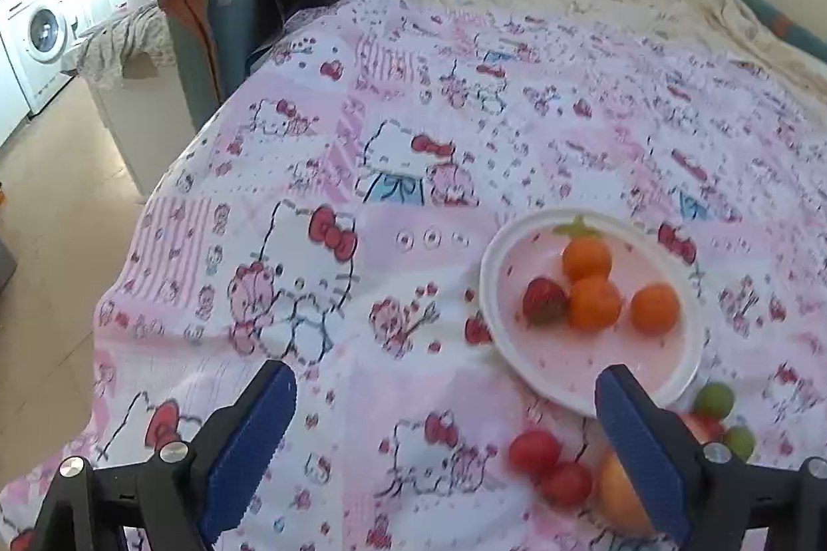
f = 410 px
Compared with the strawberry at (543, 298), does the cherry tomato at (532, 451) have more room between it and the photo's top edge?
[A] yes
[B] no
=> [A]
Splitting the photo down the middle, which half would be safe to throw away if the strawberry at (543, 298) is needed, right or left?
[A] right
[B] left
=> [B]
